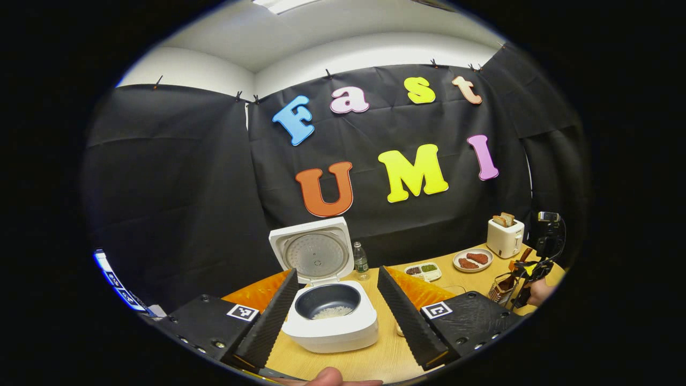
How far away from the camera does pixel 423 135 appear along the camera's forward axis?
0.757 m

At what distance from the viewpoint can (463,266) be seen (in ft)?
1.604

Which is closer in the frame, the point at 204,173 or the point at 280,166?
the point at 204,173

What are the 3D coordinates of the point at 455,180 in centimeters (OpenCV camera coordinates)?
(57.4, -8.2, 72.9)

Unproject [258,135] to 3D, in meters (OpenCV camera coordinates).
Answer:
(-0.525, -0.424, 0.916)

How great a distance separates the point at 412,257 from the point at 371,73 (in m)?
1.231

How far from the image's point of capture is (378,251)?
2.641 feet

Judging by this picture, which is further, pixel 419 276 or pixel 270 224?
pixel 270 224

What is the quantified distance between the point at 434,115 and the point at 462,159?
30.3 cm

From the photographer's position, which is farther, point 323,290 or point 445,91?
point 445,91

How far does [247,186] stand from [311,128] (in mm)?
513

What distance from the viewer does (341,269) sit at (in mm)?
506

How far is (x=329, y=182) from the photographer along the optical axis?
2.876ft

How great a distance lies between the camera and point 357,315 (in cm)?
31.4

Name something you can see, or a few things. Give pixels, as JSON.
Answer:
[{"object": "white rice cooker", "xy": [332, 321]}, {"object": "wire chopstick holder", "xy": [498, 292]}]

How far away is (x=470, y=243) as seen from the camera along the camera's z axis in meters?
0.736

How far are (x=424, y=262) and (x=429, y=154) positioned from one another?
58.4cm

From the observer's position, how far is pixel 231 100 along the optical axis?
0.756 metres
